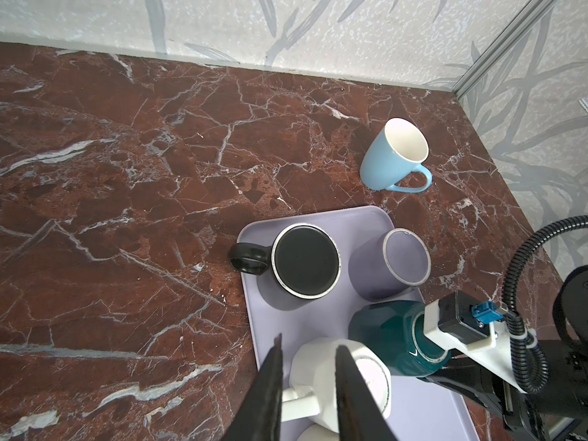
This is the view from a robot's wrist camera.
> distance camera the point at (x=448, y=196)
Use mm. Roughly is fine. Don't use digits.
five hundred twenty millimetres
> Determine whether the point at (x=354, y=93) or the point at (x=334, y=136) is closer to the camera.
the point at (x=334, y=136)
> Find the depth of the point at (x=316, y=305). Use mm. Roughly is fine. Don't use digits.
three hundred forty-seven millimetres
